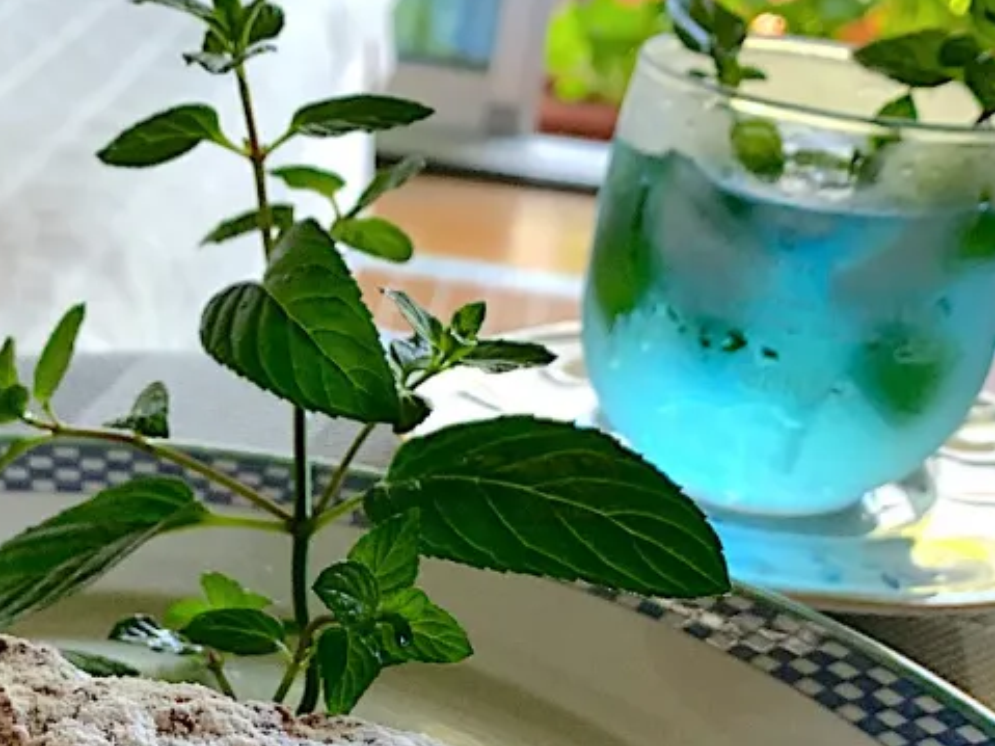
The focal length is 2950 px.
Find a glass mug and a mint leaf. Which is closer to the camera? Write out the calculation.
Glass mug: at (821, 277), depth ~ 50.1 cm
Mint leaf: at (551, 508), depth ~ 39.3 cm
Comparison: 39.3 < 50.1
Answer: mint leaf
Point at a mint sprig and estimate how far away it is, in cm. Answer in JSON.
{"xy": [173, 483], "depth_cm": 42.6}
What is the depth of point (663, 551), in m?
0.388
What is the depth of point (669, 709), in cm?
43.9
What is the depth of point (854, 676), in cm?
44.2
